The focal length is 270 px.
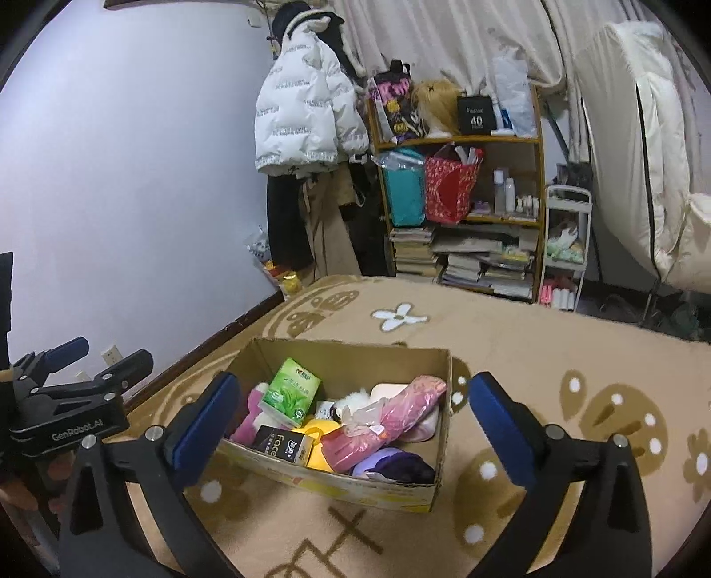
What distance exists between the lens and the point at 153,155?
2.678ft

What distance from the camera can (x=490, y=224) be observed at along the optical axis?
1.018 m

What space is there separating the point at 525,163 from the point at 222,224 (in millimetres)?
1416

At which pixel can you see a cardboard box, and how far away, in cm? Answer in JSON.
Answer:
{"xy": [356, 356], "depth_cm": 29.8}

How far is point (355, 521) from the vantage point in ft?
0.696

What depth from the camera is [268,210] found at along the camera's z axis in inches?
45.70

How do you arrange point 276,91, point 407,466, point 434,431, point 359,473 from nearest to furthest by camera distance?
1. point 407,466
2. point 359,473
3. point 434,431
4. point 276,91

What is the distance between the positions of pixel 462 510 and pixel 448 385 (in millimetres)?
140

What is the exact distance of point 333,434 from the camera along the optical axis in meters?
0.231

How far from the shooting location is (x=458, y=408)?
0.312 metres

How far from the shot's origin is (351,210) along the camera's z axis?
1.242 meters

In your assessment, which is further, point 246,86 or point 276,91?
point 246,86

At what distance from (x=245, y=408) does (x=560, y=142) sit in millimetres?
1421

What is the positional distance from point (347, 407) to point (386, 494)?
3.85 inches

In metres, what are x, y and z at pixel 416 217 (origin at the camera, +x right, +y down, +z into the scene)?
(0.258, -0.321, 1.090)

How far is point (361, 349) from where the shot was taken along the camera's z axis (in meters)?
0.290

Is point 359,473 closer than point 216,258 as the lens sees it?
Yes

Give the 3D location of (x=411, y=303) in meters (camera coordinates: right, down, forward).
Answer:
(0.115, 0.018, 0.547)
